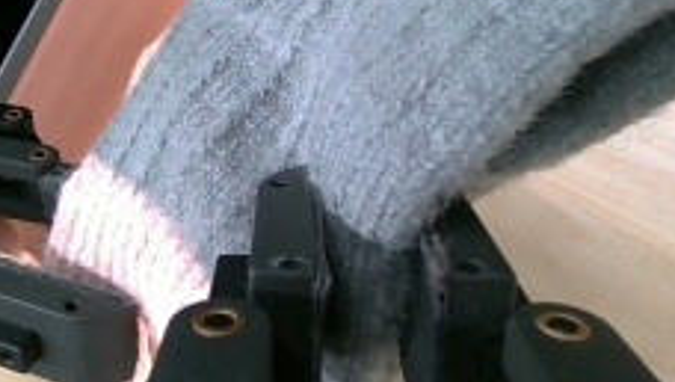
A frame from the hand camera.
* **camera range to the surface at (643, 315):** 8.7 inches
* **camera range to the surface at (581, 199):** 9.6 inches
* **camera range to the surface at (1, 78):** 14.1 inches
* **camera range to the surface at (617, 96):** 3.6 inches
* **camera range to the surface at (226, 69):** 4.8 inches
